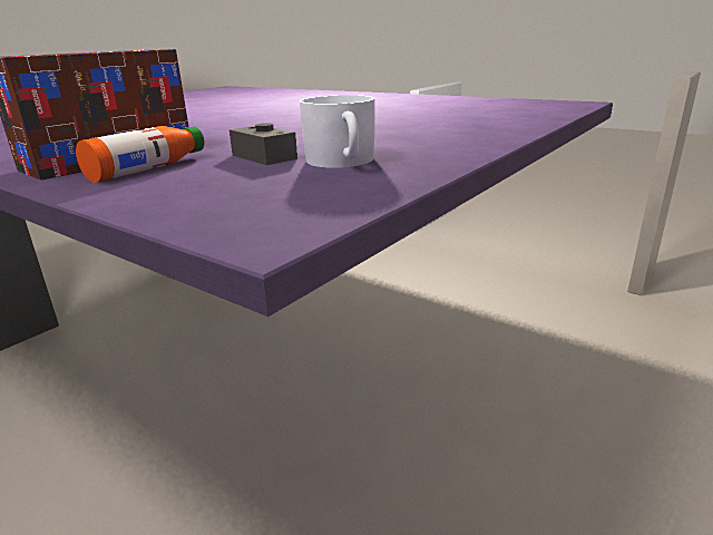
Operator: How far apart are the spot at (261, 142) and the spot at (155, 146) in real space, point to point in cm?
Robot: 12
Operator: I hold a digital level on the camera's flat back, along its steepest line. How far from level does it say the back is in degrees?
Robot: 65
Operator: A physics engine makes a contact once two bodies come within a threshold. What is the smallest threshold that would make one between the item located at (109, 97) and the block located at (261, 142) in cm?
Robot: 8
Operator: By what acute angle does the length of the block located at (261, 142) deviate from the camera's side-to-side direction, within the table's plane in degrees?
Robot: 49
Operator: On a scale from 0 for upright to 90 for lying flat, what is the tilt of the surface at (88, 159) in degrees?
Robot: 0
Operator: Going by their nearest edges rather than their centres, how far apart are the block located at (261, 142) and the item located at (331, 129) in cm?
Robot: 1
